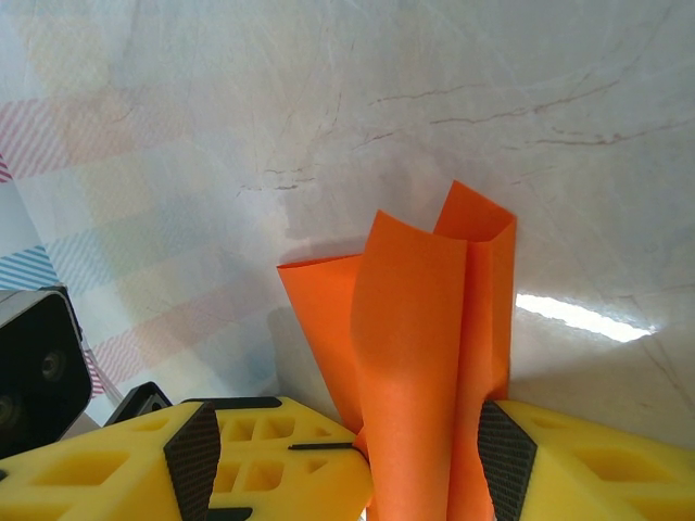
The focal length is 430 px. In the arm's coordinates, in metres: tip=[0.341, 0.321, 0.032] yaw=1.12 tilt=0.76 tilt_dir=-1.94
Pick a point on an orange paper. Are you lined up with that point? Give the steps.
Orange paper: at (406, 319)
Going straight down, the gripper lands at: (363, 410)
Error right in the image ≈ 0.008 m
Error up in the image ≈ 0.027 m
Image right, in the arm's axes = (cos(yaw), sin(yaw)) = (cos(1.12), sin(1.12)) = (0.436, 0.900)
Image up, in the arm's axes = (-sin(yaw), cos(yaw)) = (-0.900, 0.436)
Move = error right * image right + error up * image up = 0.008 * (0.436, 0.900) + 0.027 * (-0.900, 0.436) = (-0.021, 0.019) m
New position = tip + move = (0.341, 0.321) + (-0.021, 0.019) = (0.320, 0.340) m
Distance to move = sqrt((-0.021)^2 + 0.019^2) = 0.028 m
Lined up (within 0.02 m)? 0.028 >= 0.02, so no
